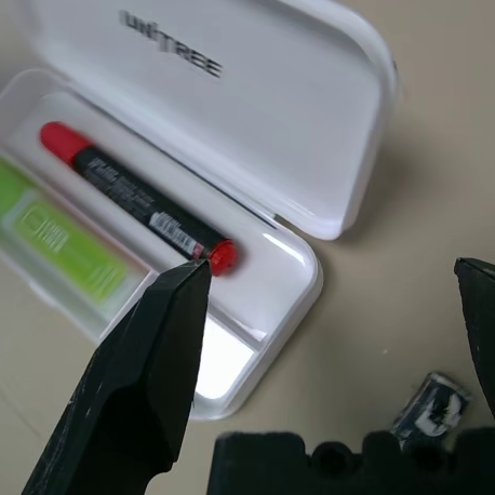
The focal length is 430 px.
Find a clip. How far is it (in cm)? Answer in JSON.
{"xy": [431, 407], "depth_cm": 16.6}
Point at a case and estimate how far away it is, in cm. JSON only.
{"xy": [286, 292], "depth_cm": 18.4}
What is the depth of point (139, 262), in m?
0.193
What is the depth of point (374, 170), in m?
0.201
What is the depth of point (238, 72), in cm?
15.2
